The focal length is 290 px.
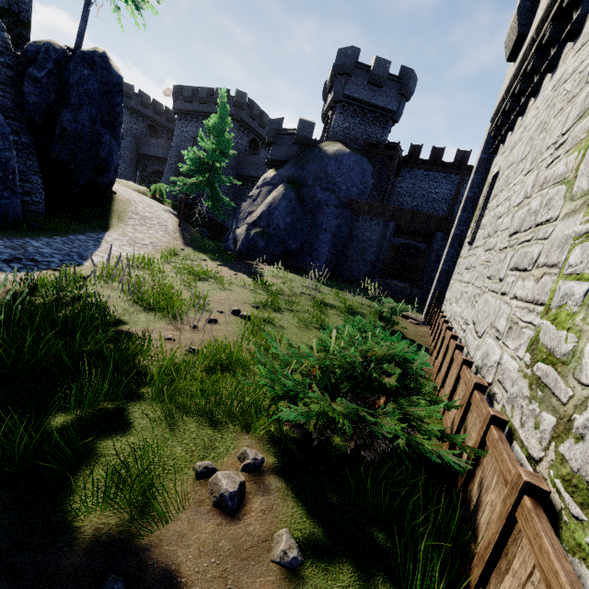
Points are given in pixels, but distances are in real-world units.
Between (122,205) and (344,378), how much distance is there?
19408 mm

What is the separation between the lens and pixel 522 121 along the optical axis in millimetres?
7996

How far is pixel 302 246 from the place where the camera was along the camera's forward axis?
20.8 m

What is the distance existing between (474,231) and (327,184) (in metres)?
14.3

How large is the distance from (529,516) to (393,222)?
2017cm

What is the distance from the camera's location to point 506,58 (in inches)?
387

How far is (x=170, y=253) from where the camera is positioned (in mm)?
13828

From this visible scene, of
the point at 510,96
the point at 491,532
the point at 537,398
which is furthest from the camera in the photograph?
the point at 510,96

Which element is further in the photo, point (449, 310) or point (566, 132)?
point (449, 310)

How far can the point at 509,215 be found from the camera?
6008 millimetres

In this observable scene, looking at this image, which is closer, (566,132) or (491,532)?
(491,532)

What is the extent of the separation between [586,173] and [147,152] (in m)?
55.0

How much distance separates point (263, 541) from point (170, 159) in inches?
1839

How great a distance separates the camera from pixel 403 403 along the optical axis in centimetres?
338

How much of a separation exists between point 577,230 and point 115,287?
878cm

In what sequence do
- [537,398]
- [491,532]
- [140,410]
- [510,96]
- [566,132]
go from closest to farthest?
[491,532] → [537,398] → [140,410] → [566,132] → [510,96]

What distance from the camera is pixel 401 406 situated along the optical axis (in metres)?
3.33

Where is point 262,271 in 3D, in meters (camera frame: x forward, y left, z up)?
(16.11, 1.74, 1.28)

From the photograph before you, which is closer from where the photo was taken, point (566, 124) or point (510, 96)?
point (566, 124)

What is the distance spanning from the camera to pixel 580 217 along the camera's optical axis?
3057 millimetres

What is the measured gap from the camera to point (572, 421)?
2105 millimetres

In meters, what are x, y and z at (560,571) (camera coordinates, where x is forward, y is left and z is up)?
(1.55, -1.39, -1.45)

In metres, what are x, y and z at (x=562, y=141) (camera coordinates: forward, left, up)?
(4.34, -3.95, 2.26)
